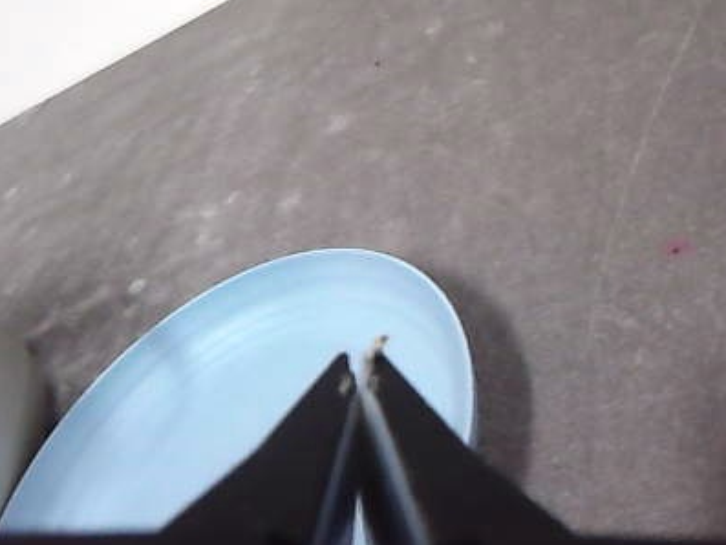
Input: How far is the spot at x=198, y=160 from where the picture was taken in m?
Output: It's 0.539m away.
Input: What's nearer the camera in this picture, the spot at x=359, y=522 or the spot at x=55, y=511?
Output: The spot at x=359, y=522 is nearer.
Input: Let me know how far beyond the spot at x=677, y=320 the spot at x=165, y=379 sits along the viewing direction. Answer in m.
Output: Around 0.105m deeper.
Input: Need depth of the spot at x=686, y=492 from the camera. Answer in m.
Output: That's 0.219m.
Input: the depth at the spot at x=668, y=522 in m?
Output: Roughly 0.216m from the viewpoint.
